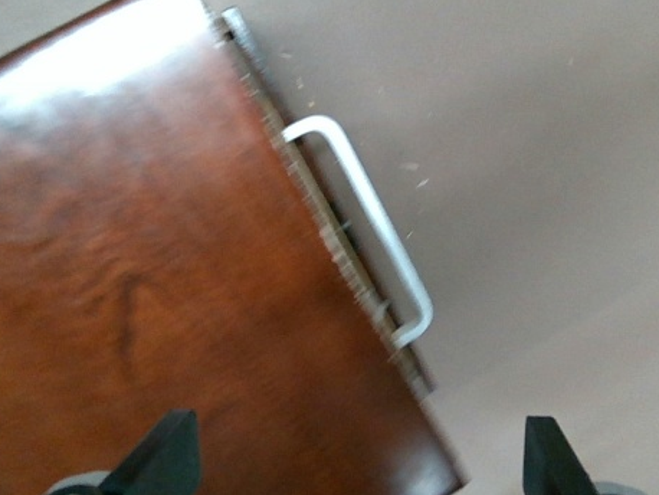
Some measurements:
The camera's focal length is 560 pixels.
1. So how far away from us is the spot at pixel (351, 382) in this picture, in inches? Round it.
approximately 13 inches
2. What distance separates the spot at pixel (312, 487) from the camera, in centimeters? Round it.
approximately 35 centimeters
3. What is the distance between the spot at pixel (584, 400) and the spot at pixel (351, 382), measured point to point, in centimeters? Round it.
approximately 40 centimeters
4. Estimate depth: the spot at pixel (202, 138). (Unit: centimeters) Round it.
approximately 28 centimeters
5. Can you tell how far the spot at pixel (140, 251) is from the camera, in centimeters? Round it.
approximately 29 centimeters
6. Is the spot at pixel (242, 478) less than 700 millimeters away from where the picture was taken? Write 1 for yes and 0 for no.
1
